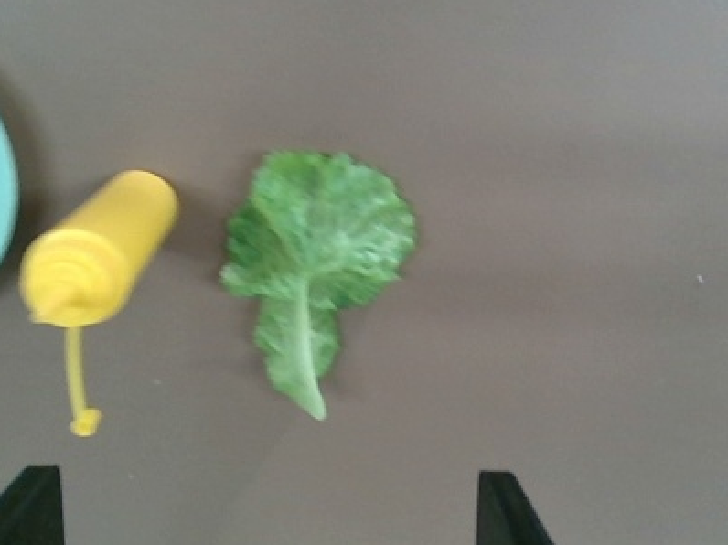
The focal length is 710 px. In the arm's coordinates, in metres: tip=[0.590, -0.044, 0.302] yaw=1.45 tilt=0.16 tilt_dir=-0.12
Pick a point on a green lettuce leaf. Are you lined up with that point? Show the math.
Green lettuce leaf: at (324, 227)
Going straight down, the gripper lands at: (299, 198)
Gap right in the image: about 0.014 m
Gap up in the image: about -0.019 m
Image right, in the arm's axes = (cos(yaw), sin(yaw)) = (cos(1.45), sin(1.45)) = (0.121, 0.993)
Image up, in the arm's axes = (-sin(yaw), cos(yaw)) = (-0.993, 0.121)
Move = gap right * image right + gap up * image up = 0.014 * (0.121, 0.993) + (-0.019) * (-0.993, 0.121) = (0.021, 0.012) m
Goal = tip + move = (0.590, -0.044) + (0.021, 0.012) = (0.611, -0.032) m
Length of the move = sqrt(0.021^2 + 0.012^2) = 0.024 m
Lined up (within 0.02 m)? 0.024 >= 0.02, so no
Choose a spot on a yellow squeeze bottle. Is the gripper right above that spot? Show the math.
Yellow squeeze bottle: at (85, 264)
Going straight down, the gripper lands at: (299, 198)
Gap right in the image: about -0.095 m
Gap up in the image: about 0.001 m
Image right, in the arm's axes = (cos(yaw), sin(yaw)) = (cos(1.45), sin(1.45)) = (0.121, 0.993)
Image up, in the arm's axes = (-sin(yaw), cos(yaw)) = (-0.993, 0.121)
Move = gap right * image right + gap up * image up = -0.095 * (0.121, 0.993) + 0.001 * (-0.993, 0.121) = (-0.012, -0.094) m
Goal = tip + move = (0.590, -0.044) + (-0.012, -0.094) = (0.578, -0.138) m
Length of the move = sqrt((-0.012)^2 + (-0.094)^2) = 0.095 m
Lined up (within 0.02 m)? 0.095 >= 0.02, so no
